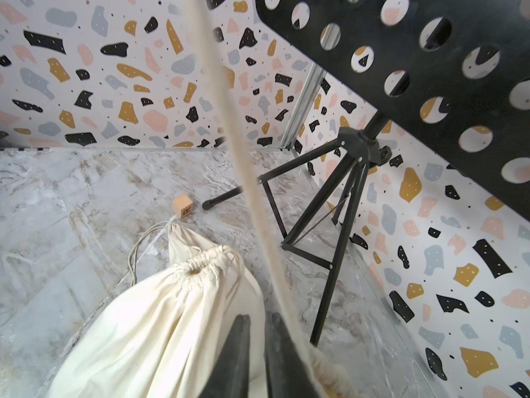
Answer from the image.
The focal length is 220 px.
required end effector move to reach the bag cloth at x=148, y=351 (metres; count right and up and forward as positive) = (-0.070, -0.054, 0.021)
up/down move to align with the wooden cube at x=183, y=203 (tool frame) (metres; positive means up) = -0.118
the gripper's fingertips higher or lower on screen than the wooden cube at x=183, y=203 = lower
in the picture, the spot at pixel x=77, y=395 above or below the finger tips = below
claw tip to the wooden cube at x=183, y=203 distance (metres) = 0.377
